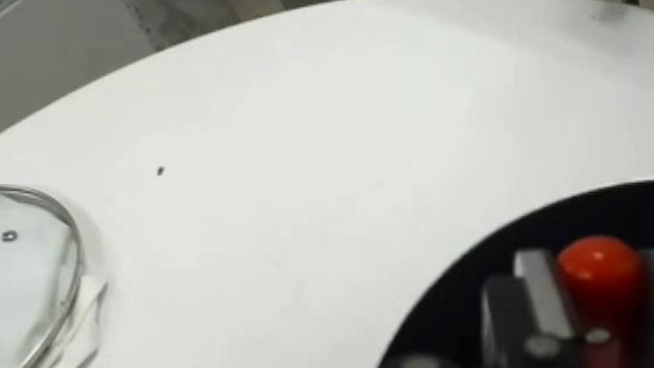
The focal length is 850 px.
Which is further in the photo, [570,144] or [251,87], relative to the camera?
[251,87]

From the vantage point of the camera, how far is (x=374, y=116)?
60.5cm

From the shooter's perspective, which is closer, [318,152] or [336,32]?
[318,152]

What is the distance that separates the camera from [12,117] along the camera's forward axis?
5.822 ft

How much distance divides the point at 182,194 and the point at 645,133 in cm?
32.2

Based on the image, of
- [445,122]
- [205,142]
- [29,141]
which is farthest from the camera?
[29,141]

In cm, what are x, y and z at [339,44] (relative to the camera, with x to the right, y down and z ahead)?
(1.1, -10.9, 67.0)

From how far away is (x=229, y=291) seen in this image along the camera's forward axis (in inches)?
21.67

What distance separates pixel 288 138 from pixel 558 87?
195mm

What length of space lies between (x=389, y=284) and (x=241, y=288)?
100 mm

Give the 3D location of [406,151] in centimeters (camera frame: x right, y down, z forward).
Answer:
(5.5, -2.2, 57.2)

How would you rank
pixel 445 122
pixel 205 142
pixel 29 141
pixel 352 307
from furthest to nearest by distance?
pixel 29 141, pixel 205 142, pixel 445 122, pixel 352 307

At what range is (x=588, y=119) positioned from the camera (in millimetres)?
532

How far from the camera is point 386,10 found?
2.229ft

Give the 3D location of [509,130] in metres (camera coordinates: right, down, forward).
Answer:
(0.121, -0.036, 0.550)

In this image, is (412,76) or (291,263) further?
(412,76)

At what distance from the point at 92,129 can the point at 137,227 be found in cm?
12.7

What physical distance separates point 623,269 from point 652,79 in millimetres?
423

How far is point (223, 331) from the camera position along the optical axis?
53.2 cm

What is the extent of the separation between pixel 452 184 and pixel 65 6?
1391 mm

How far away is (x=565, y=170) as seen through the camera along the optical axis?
0.51 metres

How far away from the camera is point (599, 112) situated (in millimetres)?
532

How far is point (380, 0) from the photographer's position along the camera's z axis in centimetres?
69.1
